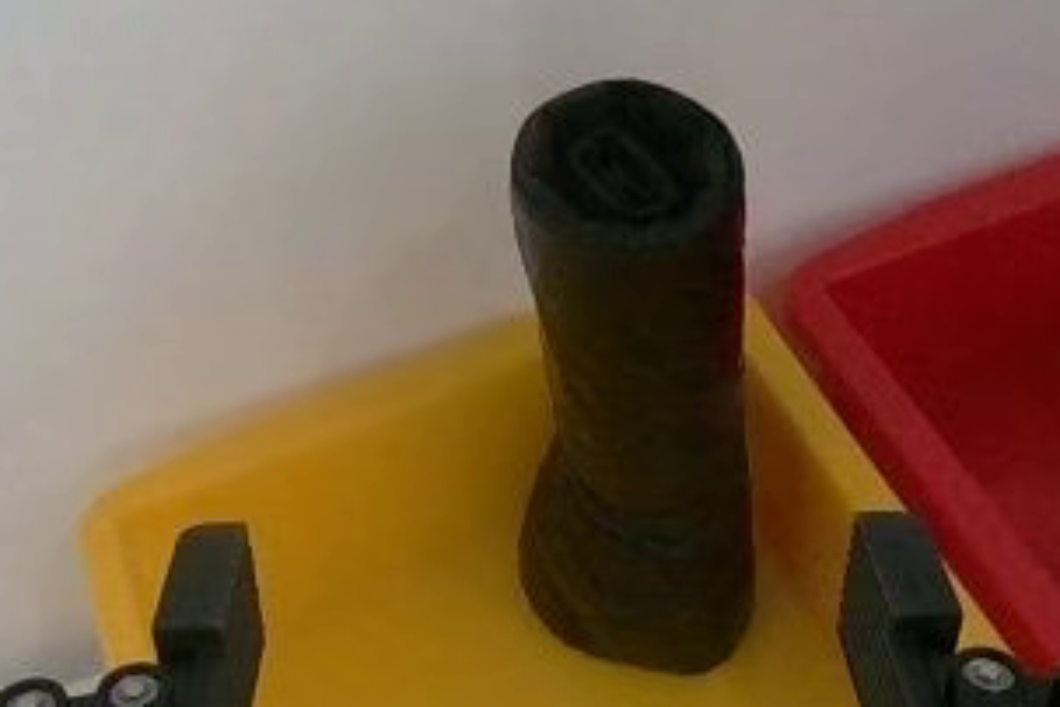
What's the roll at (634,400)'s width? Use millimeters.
40mm

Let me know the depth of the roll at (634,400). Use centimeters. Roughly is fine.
28cm

